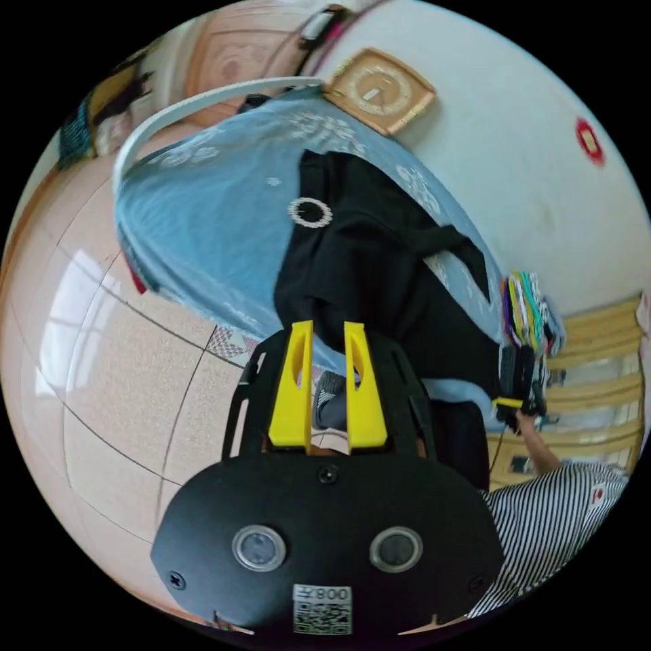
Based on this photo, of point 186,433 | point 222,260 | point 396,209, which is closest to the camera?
point 222,260

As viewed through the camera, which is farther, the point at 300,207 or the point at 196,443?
the point at 196,443

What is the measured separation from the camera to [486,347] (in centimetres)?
82.3

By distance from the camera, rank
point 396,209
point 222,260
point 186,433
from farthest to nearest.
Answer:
point 186,433, point 396,209, point 222,260

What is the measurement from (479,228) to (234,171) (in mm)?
1657

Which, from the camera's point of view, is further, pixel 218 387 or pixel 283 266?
pixel 218 387

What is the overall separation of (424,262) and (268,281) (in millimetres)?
552

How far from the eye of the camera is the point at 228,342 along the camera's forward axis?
1.002 m

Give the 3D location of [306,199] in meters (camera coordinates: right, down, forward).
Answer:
(-0.052, -0.318, 0.398)

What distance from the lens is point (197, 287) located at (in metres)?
0.386

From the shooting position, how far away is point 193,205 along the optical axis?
0.290 m

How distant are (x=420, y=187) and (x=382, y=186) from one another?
1.427ft

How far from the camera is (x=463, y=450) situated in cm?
51.3

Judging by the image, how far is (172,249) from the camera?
0.976ft

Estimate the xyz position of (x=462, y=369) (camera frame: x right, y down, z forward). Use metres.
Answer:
(0.545, 0.155, 0.658)

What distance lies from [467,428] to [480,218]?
1.438 meters

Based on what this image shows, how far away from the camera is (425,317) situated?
0.558m

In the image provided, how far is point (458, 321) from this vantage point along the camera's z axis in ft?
2.211

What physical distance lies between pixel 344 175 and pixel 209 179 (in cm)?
37.1

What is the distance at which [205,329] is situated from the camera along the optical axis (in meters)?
0.933

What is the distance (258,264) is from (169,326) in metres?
0.883

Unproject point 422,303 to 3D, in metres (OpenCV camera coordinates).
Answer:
(0.292, -0.086, 0.547)
